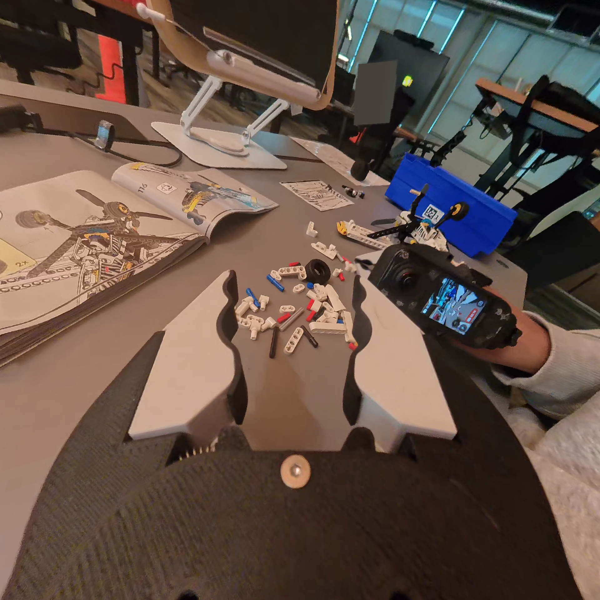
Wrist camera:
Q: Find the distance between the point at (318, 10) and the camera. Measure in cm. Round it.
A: The z-distance from the camera to the point at (318, 10) is 40 cm.
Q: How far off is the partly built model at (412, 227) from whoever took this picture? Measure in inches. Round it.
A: From the viewpoint of this photo, the partly built model at (412, 227) is 17 in away.
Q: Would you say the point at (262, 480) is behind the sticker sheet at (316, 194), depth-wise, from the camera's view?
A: No
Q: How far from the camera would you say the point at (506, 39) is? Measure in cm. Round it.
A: In this image, the depth of the point at (506, 39) is roughly 482 cm.
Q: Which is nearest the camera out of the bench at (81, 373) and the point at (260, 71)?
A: In the comparison between the bench at (81, 373) and the point at (260, 71), the closer to the camera is the bench at (81, 373).
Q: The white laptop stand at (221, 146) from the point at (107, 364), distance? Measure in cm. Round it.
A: The straight-line distance between the white laptop stand at (221, 146) and the point at (107, 364) is 46 cm.
